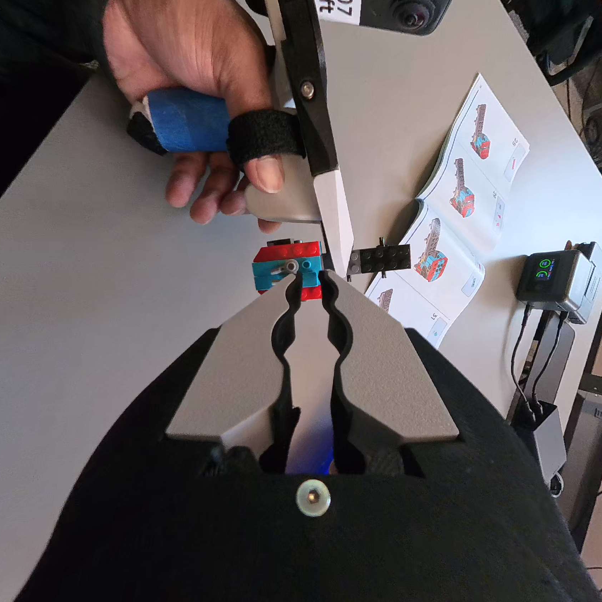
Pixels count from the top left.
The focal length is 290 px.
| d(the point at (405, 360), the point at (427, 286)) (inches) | 10 |
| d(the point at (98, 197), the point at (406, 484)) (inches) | 10 |
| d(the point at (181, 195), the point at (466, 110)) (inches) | 14 |
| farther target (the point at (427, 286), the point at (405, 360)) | point at (427, 286) |
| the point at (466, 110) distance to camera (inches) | 13 |
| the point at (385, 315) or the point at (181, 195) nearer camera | point at (385, 315) |
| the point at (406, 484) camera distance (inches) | 2 |
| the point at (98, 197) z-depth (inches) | 8 |
